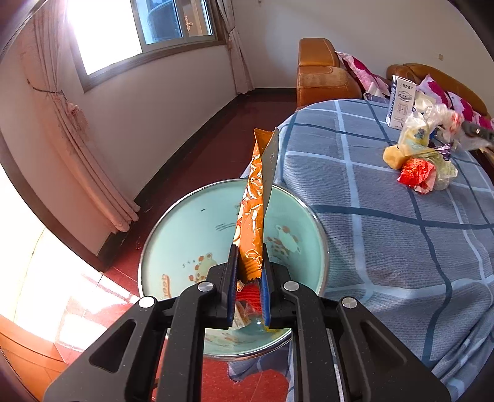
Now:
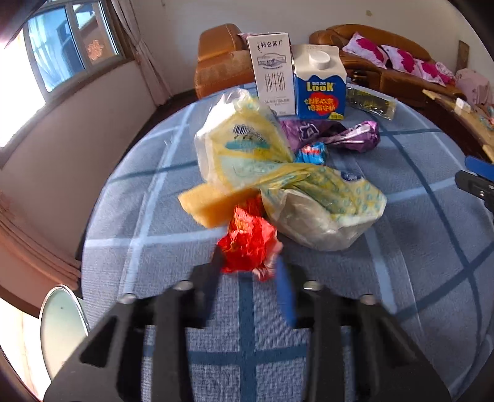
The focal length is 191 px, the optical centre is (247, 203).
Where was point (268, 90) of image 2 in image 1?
[398, 112]
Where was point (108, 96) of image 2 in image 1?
[199, 69]
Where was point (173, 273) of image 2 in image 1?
[377, 180]
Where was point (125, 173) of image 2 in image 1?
[307, 123]
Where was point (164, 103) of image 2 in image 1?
[245, 93]
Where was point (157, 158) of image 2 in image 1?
[332, 124]
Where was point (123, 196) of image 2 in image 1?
[316, 135]
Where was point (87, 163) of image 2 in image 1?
[169, 122]
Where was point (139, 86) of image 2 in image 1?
[225, 70]
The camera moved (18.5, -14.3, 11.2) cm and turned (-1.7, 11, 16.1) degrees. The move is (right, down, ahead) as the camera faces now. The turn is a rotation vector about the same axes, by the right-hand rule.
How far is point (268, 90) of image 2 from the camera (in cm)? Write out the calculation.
In image 1: (398, 112)
Lens distortion: too large to triangulate
Depth by eye ~ 23.5 cm
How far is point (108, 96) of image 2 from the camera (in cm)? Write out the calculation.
In image 1: (199, 69)
Lens distortion: too large to triangulate
Depth by eye ~ 116.9 cm
